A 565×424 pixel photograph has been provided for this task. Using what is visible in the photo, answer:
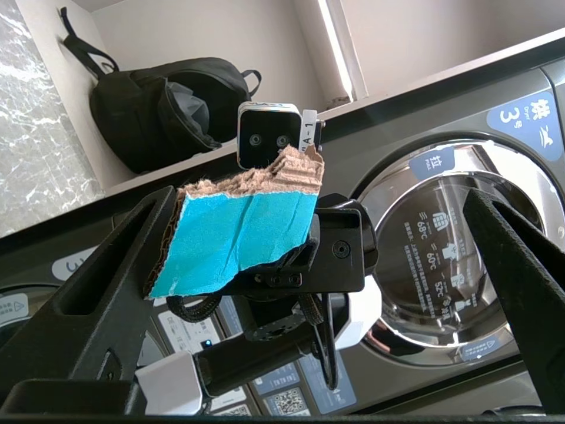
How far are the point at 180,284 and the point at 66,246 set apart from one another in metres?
0.826

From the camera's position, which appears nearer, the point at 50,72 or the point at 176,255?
the point at 176,255

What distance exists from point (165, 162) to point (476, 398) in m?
0.929

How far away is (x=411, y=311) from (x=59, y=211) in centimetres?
73.0

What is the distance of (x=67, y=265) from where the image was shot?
2.634 ft

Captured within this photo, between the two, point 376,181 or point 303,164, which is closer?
point 303,164

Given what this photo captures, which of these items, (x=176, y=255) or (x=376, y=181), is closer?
(x=176, y=255)

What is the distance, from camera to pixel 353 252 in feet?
0.726

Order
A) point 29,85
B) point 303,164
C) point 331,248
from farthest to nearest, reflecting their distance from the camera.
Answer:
point 29,85, point 331,248, point 303,164

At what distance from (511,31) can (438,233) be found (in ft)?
2.014

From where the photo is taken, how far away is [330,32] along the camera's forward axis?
77.6cm

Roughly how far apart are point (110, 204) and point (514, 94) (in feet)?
2.802

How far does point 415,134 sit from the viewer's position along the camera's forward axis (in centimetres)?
76.6

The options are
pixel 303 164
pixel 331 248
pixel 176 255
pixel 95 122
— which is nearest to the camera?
pixel 176 255

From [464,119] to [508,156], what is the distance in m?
0.125

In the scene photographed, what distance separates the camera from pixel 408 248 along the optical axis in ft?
2.671

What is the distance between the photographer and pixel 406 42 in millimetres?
1024

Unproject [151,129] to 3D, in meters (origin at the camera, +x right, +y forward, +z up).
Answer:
(-0.287, 0.844, 0.179)

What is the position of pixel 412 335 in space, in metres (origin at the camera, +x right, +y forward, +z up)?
(0.300, 0.872, -0.287)

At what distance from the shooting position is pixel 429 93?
767 millimetres

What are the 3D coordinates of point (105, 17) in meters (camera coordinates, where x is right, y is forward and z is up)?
(-0.487, 1.060, 0.533)

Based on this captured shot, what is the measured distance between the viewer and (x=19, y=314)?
2.697 ft

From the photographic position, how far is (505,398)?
2.945 feet
